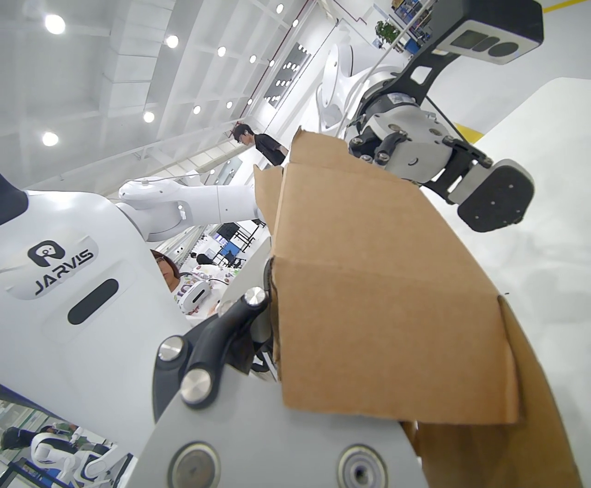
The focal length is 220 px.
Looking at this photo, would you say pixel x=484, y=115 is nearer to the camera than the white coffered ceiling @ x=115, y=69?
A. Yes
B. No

A.

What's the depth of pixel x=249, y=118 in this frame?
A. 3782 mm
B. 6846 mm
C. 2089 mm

B.

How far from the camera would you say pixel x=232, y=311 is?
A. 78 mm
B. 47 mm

A.

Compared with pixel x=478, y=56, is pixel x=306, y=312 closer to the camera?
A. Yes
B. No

A.

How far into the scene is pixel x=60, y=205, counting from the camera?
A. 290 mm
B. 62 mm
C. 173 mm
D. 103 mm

A.

